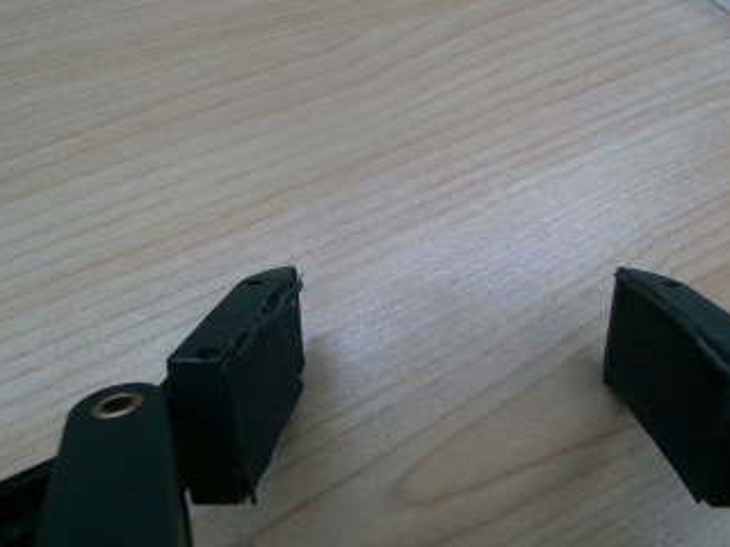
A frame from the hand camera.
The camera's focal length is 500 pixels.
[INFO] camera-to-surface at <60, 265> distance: 125 millimetres
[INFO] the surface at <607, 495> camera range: 90 millimetres
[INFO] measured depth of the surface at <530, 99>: 143 millimetres
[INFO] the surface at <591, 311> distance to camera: 109 millimetres
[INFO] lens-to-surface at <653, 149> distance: 131 millimetres
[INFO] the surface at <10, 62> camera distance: 165 millimetres
